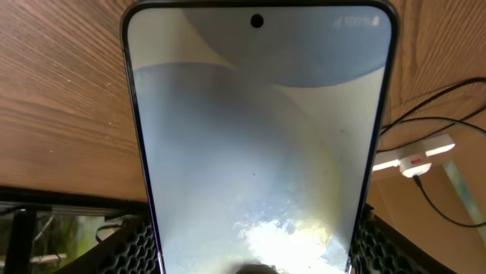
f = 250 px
left/right + up/down from the gripper's centerline to the phone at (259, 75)
Use millimetres. Return JSON. Count right and up as positive.
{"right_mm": 5, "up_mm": 58}
